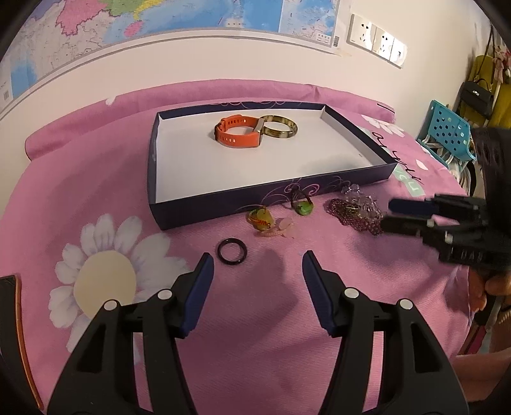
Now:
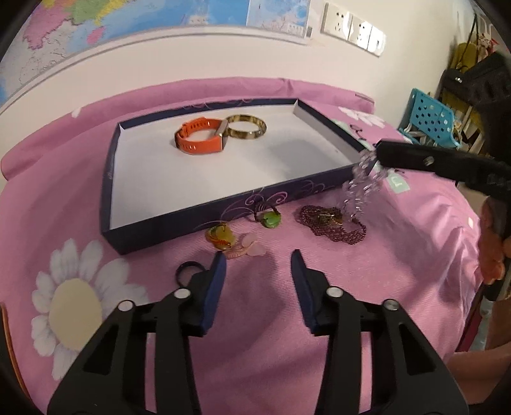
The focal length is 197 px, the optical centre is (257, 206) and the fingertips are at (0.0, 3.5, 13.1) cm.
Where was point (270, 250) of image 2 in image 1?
[303, 234]
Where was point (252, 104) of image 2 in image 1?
[284, 107]
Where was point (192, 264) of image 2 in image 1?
[234, 241]
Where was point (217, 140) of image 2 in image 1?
[255, 136]
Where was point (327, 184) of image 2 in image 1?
[353, 182]
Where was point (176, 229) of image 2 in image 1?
[218, 209]
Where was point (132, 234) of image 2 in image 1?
[176, 210]
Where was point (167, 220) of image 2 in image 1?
[211, 199]
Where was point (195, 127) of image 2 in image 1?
[232, 123]
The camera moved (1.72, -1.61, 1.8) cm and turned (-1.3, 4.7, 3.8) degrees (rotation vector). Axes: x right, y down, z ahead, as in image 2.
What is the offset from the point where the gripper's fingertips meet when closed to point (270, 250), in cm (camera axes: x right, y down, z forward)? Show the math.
Match in image 1: (303, 234)
Lens distortion: small
Corrected for the turn = (303, 234) rotated by (1.3, -4.7, -3.8) degrees = (288, 227)
Parallax in y = 227 − 250 = -23 px
Pixels from centre = 227 − 206 = 21 px
Depth = (focal length × move down − pixels from centre × move ahead) / parallax = (197 × (-1.61) − 21 × 1.8) / (-23) = (-317.17 − 37.8) / (-23) = -354.97 / (-23) = 15.4 cm
Right of the camera ≈ 1.1 cm
Down from the camera ≈ 3.6 cm
From the fingertips = (right, down, depth) − fingertips = (1.1, 3.6, 15.4) − (0.0, 3.5, 13.1) = (1.1, 0.1, 2.3) cm
Between the fingers? no
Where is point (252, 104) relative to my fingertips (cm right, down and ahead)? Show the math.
Match in image 1: (284, 107)
Lens distortion: too large to triangulate
Estimated depth ≈ 27.9 cm
Right of the camera ≈ -0.7 cm
Down from the camera ≈ -16.0 cm
From the fingertips = (right, down, depth) − fingertips = (-0.7, -16.0, 27.9) − (0.0, 3.5, 13.1) = (-0.7, -19.5, 14.8) cm
Between the fingers? no
